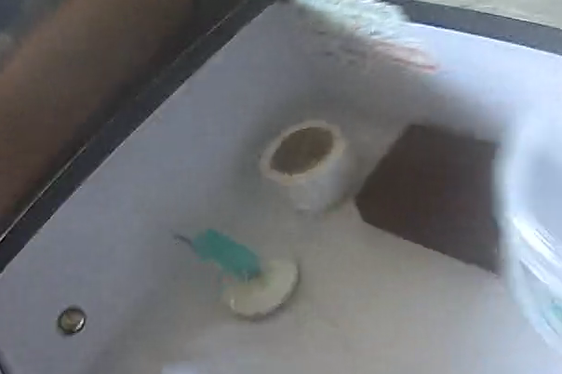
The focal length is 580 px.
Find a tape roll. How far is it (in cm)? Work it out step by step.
Position in the image: (307, 160)
Edges: (285, 192), (342, 133)
Apparent size = sqrt((342 - 285)^2 + (192 - 133)^2) = 82 px
Real size ≈ 5.4 cm
Depth = focal length * real size / apparent size = 580 * 5.4 / 82 = 38.2 cm
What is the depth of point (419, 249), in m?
0.33
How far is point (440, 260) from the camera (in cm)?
32.4
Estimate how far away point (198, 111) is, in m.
0.36
